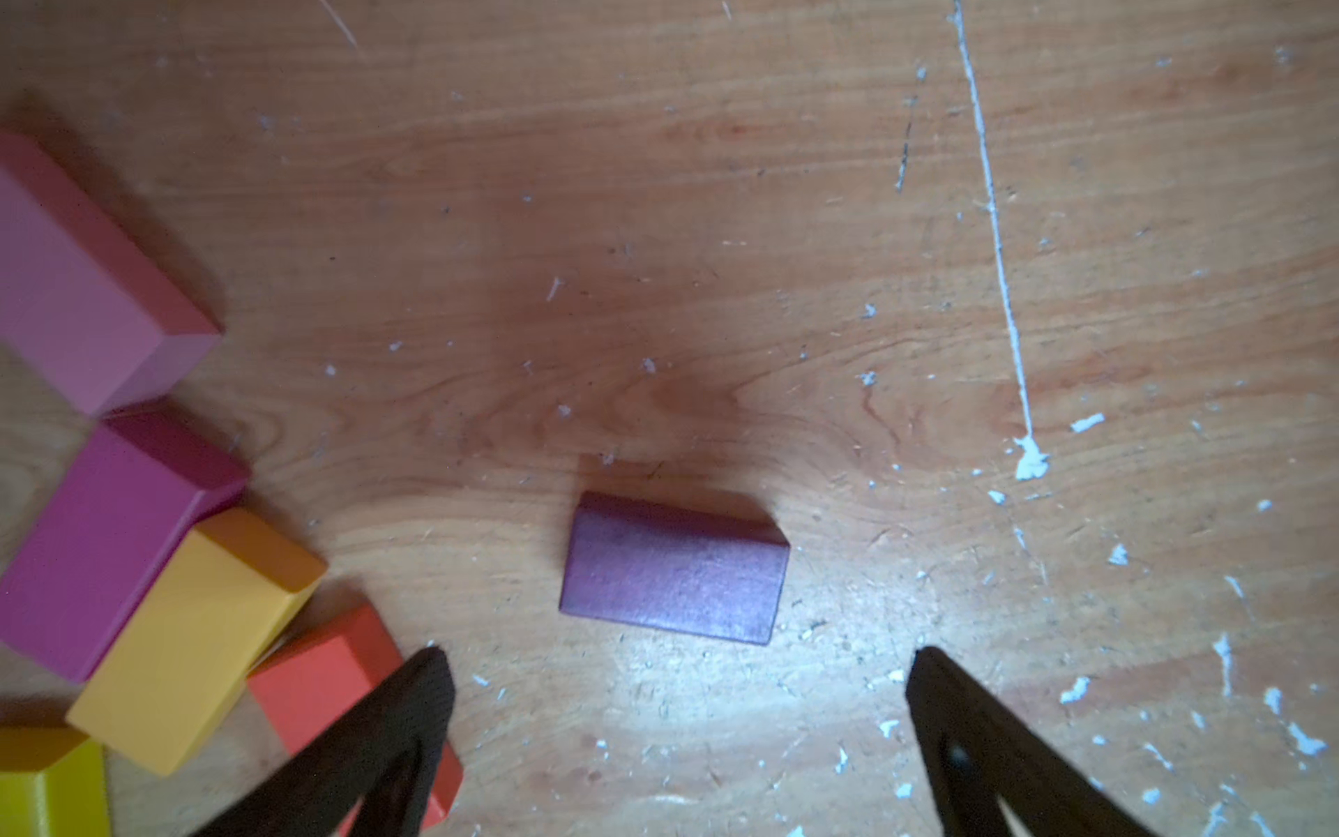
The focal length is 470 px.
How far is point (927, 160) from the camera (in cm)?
13.1
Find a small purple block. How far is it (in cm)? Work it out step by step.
Location: (674, 568)
Edge pixels: (568, 551), (783, 585)
Size in pixels = sqrt((783 - 568)^2 + (585 - 551)^2) = 218 px
Actual size: about 5.9 cm
Distance = focal length * actual size / size in pixels = 470 * 5.9 / 218 = 12.7 cm
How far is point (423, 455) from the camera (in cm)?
13.2
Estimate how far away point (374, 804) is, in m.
0.08
